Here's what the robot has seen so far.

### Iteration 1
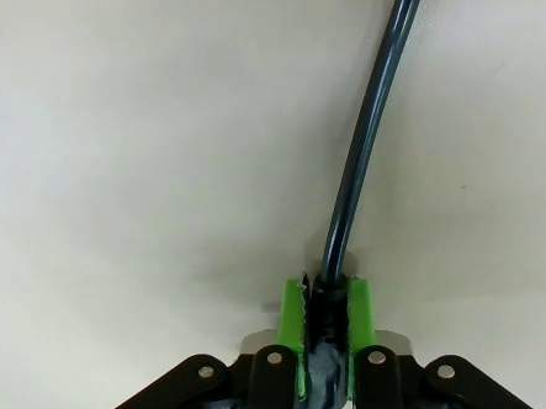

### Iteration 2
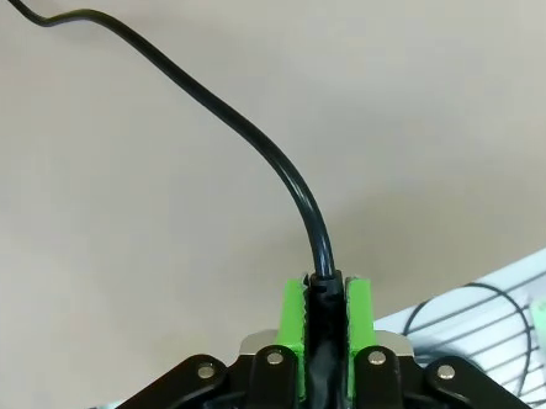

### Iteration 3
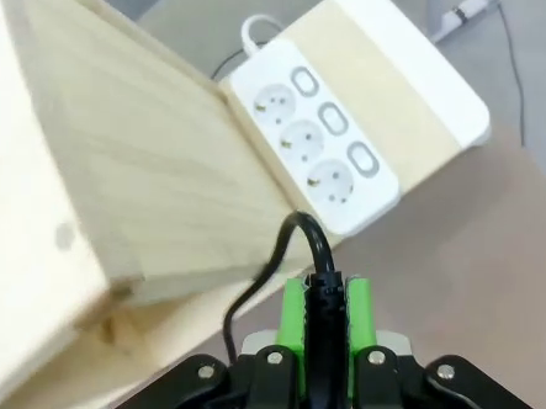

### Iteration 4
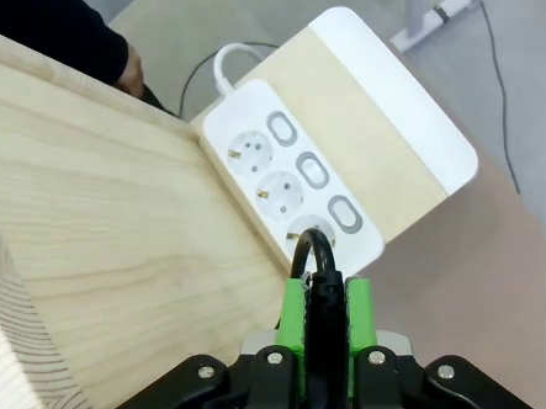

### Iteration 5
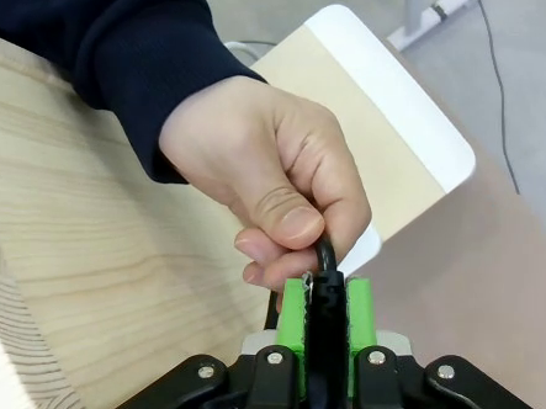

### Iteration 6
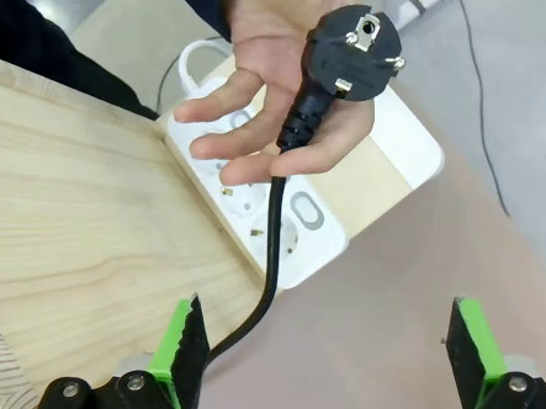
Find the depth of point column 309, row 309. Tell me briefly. Maybe 0.424 meters.
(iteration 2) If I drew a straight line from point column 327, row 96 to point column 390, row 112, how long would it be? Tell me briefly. Best guess: 0.042 meters.
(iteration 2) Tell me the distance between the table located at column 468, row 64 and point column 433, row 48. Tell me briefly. Looks like 0.026 meters.
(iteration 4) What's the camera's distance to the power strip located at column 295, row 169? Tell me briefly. Depth: 0.346 meters.
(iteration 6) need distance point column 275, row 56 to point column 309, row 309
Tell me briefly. Approximately 0.270 meters.
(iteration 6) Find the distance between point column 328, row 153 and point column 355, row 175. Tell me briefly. Somewhere around 0.178 meters.
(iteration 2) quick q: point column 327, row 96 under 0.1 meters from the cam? nope
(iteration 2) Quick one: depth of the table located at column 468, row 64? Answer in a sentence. I'd estimate 0.261 meters.
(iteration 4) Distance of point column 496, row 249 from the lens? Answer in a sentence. Its depth is about 0.381 meters.
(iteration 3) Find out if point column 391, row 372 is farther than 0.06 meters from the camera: yep
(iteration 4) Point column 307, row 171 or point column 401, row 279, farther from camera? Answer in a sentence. Point column 401, row 279 is farther.
